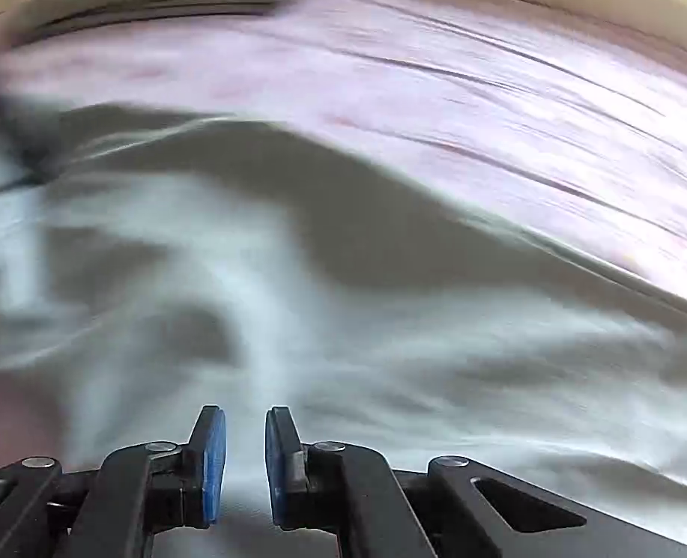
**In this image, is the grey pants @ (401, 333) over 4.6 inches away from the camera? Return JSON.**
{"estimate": true}

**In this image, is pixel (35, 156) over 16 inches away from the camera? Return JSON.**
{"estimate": false}

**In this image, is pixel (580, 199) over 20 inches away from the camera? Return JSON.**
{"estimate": false}

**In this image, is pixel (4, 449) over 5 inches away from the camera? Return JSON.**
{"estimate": true}

